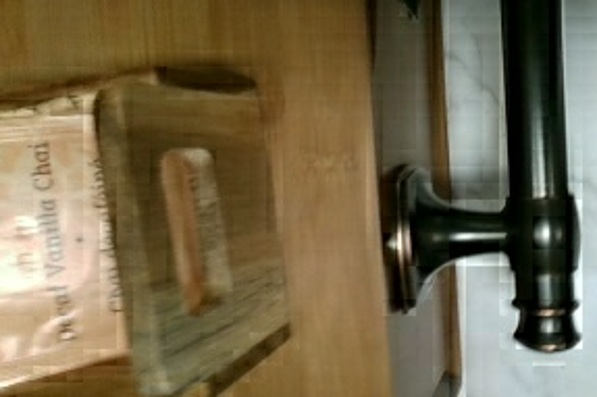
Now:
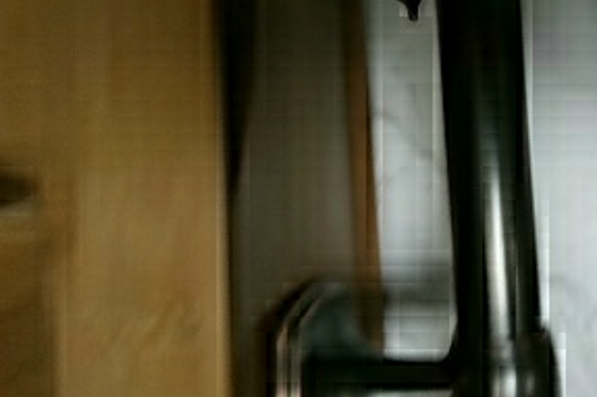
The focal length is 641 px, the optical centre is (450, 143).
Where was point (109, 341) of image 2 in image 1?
[304, 173]
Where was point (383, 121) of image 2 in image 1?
[452, 61]
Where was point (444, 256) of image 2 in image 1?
[498, 165]
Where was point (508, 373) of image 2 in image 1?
[543, 220]
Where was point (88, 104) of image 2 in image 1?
[291, 32]
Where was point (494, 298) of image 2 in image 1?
[534, 173]
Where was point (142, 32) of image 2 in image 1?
out of view
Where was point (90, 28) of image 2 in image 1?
out of view
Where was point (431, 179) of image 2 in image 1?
[490, 106]
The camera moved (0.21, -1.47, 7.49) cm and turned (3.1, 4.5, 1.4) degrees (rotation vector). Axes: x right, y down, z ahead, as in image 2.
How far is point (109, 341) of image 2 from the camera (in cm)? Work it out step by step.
Match in image 1: (304, 173)
Lens distortion: small
Corrected for the turn = (304, 173) rotated by (-3.1, -4.5, -1.4) degrees = (250, 213)
Disparity in x = 250 - 109 = 141 px
Pixels from centre = 250 - 450 = -200 px
Depth = (focal length * move right - pixels from centre * move ahead) / disparity = (641 * 0.21 - (-200) * 7.49) / 141 = (134.61 - (-1498)) / 141 = 1632.61 / 141 = 11.6 cm
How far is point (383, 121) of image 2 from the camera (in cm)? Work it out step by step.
Match in image 1: (452, 61)
Lens distortion: small
Corrected for the turn = (452, 61) rotated by (-3.1, -4.5, -1.4) degrees = (400, 96)
Disparity in y = 96 - 121 = -25 px
Pixels from centre = 96 - 143 = -47 px
Depth = (focal length * move down - pixels from centre * move ahead) / disparity = (641 * (-1.47) - (-47) * 7.49) / (-25) = (-942.27 - (-352.03)) / (-25) = -590.24 / (-25) = 23.6 cm
